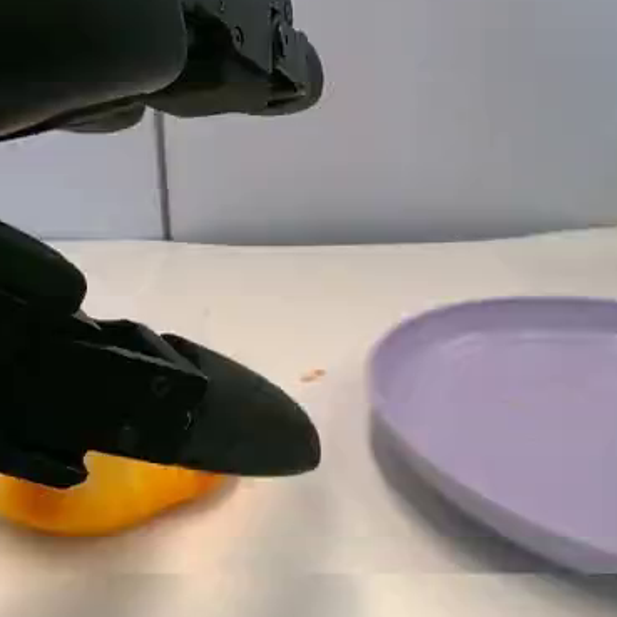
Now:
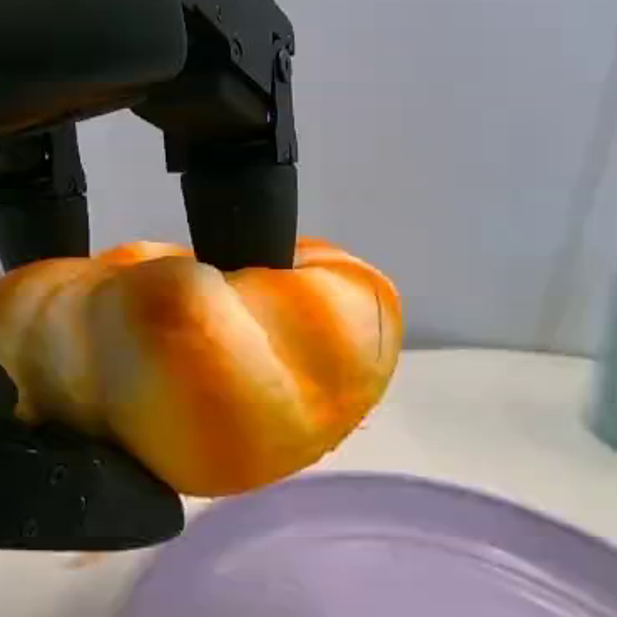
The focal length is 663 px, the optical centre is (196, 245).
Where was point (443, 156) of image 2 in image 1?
[528, 67]
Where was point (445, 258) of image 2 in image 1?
[541, 154]
